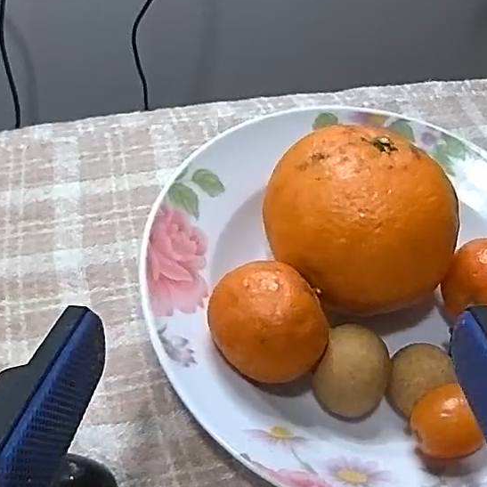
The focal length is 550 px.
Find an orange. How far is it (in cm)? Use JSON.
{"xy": [361, 212], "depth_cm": 17.5}
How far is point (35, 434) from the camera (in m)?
0.08
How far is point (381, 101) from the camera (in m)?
0.32
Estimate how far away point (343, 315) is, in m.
0.21
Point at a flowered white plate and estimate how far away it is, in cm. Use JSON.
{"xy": [366, 469], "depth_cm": 14.7}
